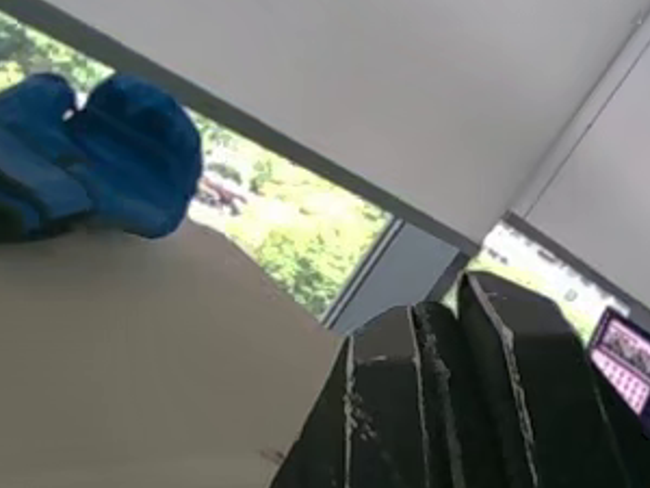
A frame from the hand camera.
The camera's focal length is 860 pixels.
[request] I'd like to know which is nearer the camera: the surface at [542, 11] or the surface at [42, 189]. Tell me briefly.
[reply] The nearer one is the surface at [42, 189].
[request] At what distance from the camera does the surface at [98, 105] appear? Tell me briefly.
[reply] The surface at [98, 105] sits about 659 millimeters away.
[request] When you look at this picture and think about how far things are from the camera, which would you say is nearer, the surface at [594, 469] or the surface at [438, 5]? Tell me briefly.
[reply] It looks like the surface at [594, 469] is nearer.
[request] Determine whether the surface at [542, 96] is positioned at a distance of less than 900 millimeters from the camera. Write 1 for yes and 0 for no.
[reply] 0
